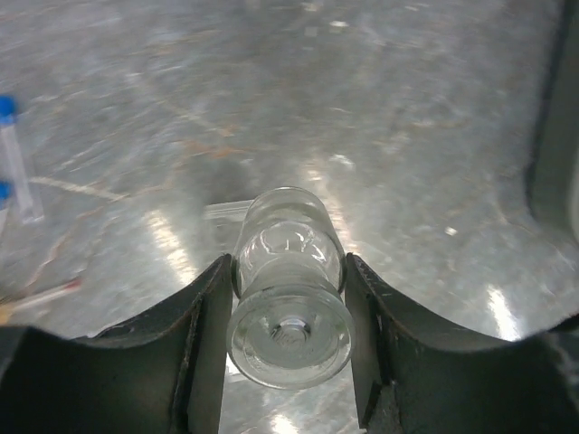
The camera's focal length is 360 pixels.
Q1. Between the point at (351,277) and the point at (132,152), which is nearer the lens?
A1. The point at (351,277)

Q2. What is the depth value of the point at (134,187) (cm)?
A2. 26.4 cm

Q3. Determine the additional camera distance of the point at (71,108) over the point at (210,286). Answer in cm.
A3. 14.1 cm

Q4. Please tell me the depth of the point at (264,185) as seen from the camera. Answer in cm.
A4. 28.4 cm

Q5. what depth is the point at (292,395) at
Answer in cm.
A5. 32.0 cm

